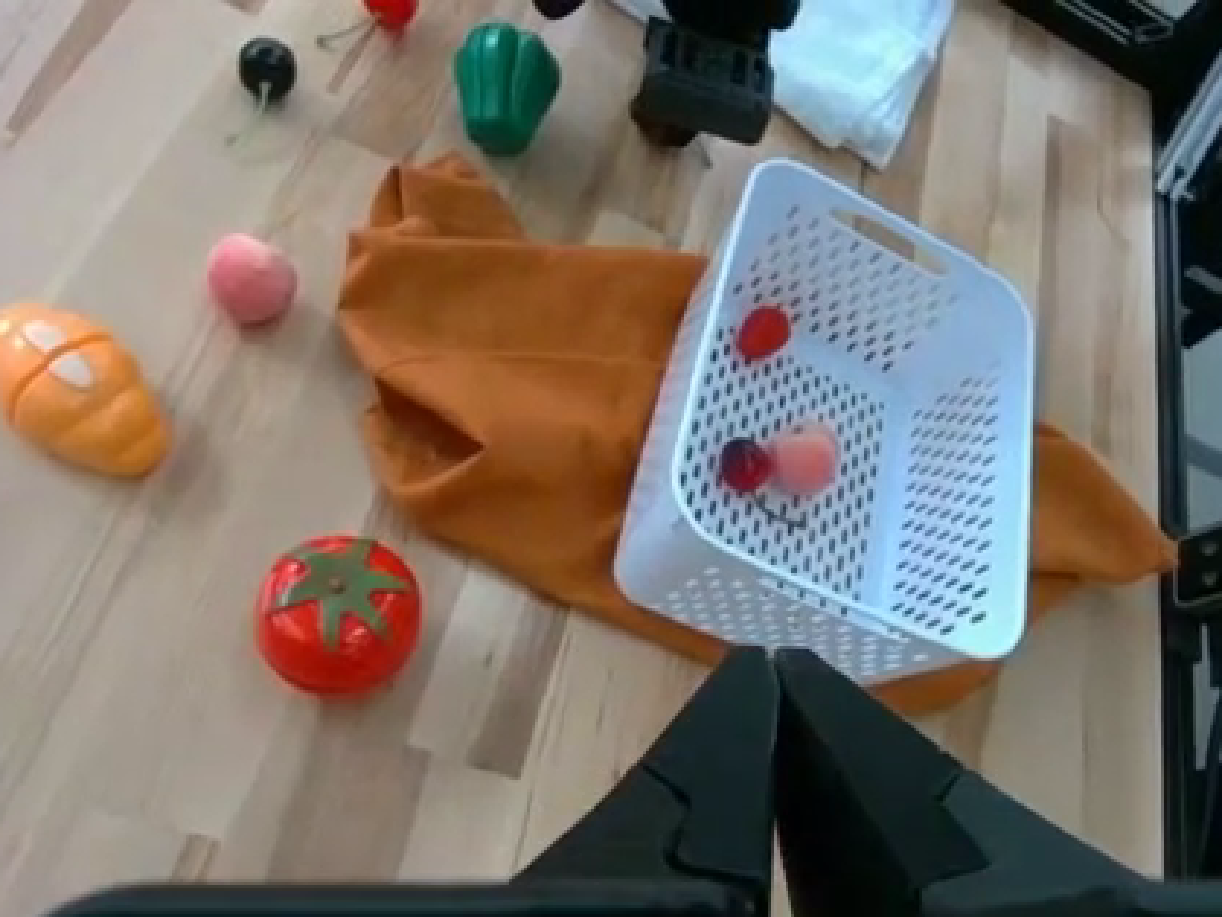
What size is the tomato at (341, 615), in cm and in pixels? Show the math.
True size ≈ 5.1 cm
Edge pixels: (257, 615), (420, 615)
Apparent size = 420 − 257 = 163 px
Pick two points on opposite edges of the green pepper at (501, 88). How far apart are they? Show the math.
True size ≈ 4.6 cm
Edge pixels: (458, 88), (557, 88)
Apparent size = 557 − 458 = 99 px
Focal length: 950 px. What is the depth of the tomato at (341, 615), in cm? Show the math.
Distance from the camera = focal length × true size ÷ apparent size = 950 × 5.1 ÷ 163 = 29.7 cm
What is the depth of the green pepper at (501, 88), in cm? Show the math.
Distance from the camera = focal length × true size ÷ apparent size = 950 × 4.6 ÷ 99 = 44.1 cm
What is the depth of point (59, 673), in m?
0.31
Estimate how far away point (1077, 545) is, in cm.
47.2
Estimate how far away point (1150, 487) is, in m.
0.56
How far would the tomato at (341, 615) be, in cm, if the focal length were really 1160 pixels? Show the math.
Distance from the camera = focal length × true size ÷ apparent size = 1160 × 5.1 ÷ 163 = 36.3 cm
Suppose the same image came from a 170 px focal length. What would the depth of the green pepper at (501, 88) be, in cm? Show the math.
Distance from the camera = focal length × true size ÷ apparent size = 170 × 4.6 ÷ 99 = 7.9 cm
